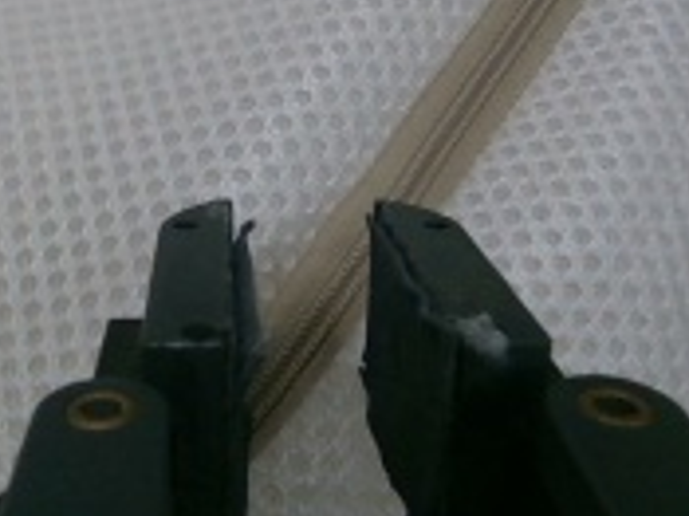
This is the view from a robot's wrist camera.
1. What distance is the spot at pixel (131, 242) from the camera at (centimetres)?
About 10.6 centimetres
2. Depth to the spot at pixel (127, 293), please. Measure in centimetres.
About 10.3 centimetres
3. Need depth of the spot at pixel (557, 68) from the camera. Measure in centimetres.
About 13.4 centimetres
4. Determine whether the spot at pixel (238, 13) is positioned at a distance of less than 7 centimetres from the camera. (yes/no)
No
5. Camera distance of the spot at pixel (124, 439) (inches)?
About 2.5 inches
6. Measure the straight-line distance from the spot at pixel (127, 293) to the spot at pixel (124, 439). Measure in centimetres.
About 4.1 centimetres
